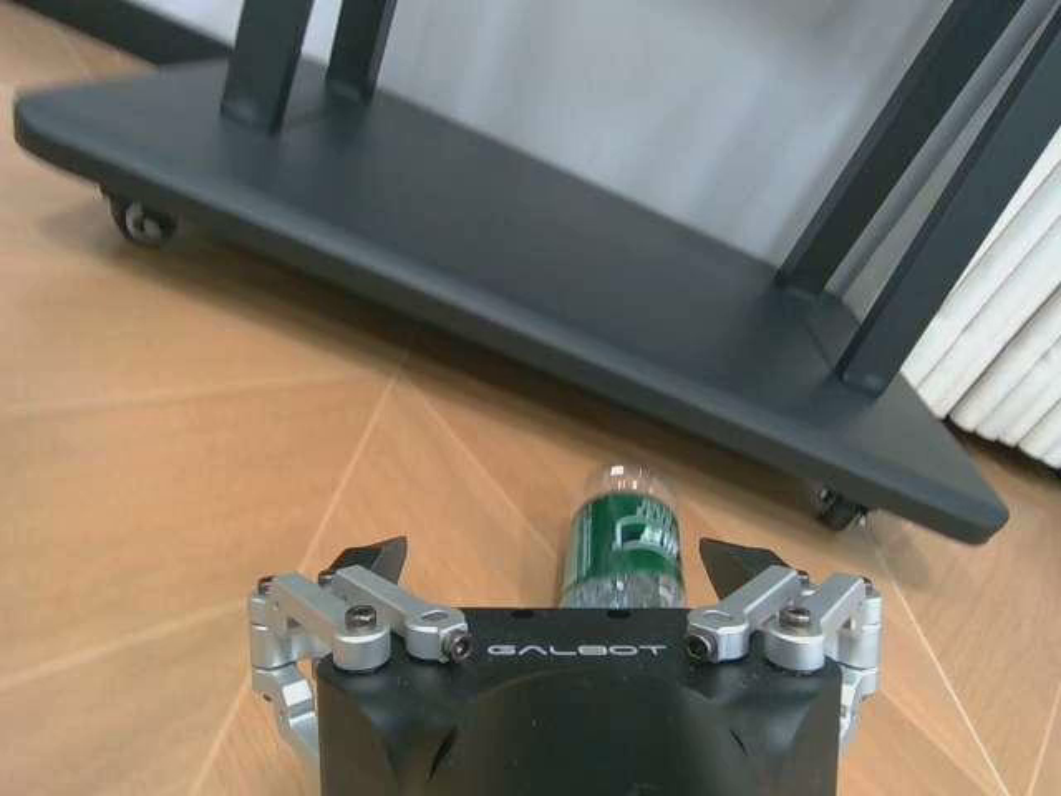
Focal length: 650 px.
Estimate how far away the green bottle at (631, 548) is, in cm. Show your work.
Real span ≈ 5.6 cm
Edges: (567, 548), (680, 548)
Apparent span = 680 − 567 = 113 px
Distance from the camera = focal length × real span / apparent span = 650 × 5.6 / 113 = 32.2 cm
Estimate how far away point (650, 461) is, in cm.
48.5
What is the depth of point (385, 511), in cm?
34.3
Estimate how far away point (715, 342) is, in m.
0.489
